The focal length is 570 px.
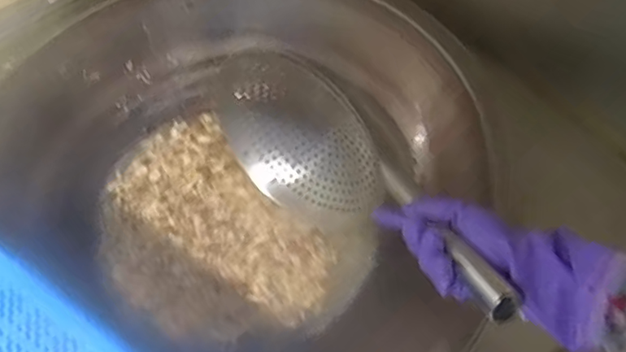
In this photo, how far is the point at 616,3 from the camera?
655mm

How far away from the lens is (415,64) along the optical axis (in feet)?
2.875

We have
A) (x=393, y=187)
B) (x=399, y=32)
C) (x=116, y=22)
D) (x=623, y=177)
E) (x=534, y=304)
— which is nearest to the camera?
(x=534, y=304)

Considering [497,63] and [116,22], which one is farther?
[116,22]

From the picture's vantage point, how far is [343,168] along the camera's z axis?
81.1cm

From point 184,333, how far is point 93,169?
340mm

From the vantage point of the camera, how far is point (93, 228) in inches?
37.80

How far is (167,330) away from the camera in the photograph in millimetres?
838

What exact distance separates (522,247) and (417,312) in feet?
0.731

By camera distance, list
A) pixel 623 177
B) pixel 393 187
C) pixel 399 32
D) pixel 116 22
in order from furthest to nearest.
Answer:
pixel 116 22, pixel 399 32, pixel 623 177, pixel 393 187

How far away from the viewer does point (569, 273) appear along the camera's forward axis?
0.470 metres

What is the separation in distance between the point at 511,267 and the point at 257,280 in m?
0.454

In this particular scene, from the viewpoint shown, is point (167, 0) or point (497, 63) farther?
point (167, 0)

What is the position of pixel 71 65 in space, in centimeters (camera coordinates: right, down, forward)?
(-40.7, -18.7, 95.6)

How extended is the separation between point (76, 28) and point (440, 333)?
2.465 feet

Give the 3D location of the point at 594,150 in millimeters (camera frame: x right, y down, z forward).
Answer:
(399, -36, 803)

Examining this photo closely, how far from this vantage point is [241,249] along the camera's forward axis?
0.885 meters

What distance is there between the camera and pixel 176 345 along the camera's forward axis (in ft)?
2.726

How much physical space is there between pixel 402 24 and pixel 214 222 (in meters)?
0.429

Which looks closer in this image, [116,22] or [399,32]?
[399,32]

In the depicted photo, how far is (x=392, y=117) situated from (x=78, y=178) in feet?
1.761

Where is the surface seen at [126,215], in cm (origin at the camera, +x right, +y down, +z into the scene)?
(-30.7, 6.6, 93.1)

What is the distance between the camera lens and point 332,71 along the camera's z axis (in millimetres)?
964
